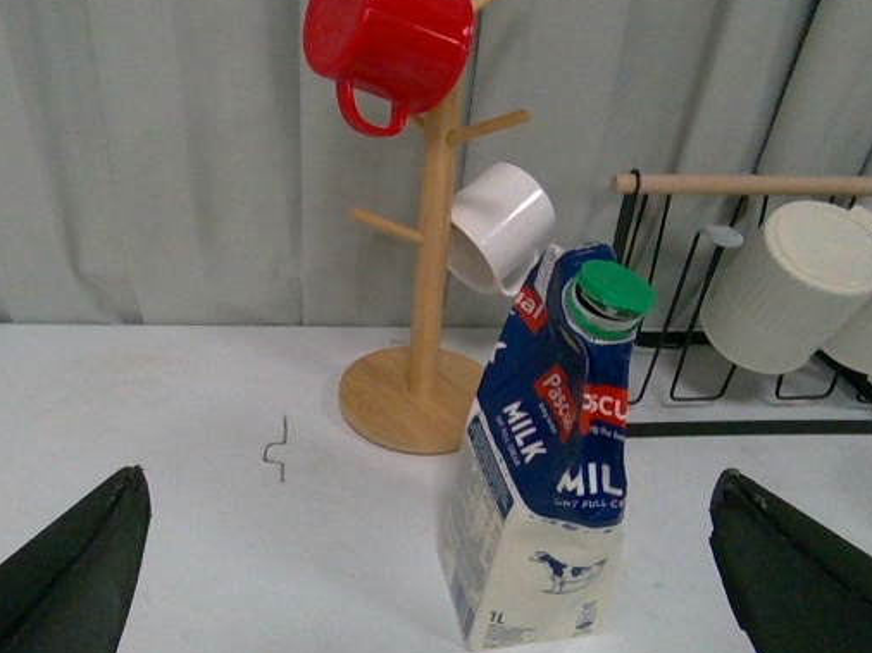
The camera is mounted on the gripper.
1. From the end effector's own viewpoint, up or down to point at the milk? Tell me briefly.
Down, in the image.
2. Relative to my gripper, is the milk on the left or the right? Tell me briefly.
Should be right.
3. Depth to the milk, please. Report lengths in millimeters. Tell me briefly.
Its depth is about 303 mm.
